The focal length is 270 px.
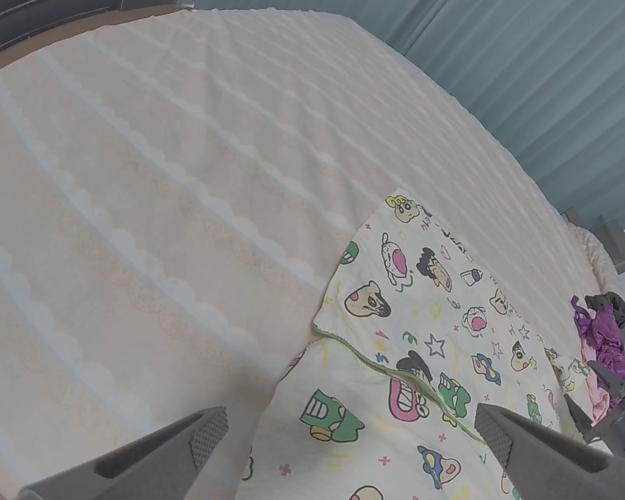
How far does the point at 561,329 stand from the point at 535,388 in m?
0.255

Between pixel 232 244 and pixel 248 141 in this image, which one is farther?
pixel 248 141

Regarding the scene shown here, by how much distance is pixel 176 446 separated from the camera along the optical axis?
63mm

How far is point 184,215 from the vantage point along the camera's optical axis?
0.685 ft

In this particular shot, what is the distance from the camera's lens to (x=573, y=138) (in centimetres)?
94.1

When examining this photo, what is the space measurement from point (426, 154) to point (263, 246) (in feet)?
1.306

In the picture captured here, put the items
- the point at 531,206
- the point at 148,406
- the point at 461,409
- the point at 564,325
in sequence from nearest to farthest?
1. the point at 148,406
2. the point at 461,409
3. the point at 564,325
4. the point at 531,206

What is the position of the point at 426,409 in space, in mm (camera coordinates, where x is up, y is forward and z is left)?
(-132, 183, -92)

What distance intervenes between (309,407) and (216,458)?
0.069 metres

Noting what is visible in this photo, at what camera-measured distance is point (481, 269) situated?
1.068 feet

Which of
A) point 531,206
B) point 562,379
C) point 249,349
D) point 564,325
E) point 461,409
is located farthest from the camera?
point 531,206

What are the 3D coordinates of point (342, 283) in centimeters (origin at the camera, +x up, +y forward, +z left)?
(-2.9, 23.2, -2.7)

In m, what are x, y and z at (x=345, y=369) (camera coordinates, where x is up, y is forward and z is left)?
(-0.087, 0.182, -0.023)

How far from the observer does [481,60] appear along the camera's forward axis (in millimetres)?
992

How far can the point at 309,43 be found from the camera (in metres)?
0.553

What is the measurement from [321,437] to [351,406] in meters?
0.032

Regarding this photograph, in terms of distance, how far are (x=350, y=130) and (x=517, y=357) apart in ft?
1.343

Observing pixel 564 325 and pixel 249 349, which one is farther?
pixel 564 325

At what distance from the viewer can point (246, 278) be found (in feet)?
0.664

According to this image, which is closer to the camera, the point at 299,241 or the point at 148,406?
the point at 148,406

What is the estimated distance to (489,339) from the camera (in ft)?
0.922

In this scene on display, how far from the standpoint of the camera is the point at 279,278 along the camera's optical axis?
0.214 metres

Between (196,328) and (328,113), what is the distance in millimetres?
354
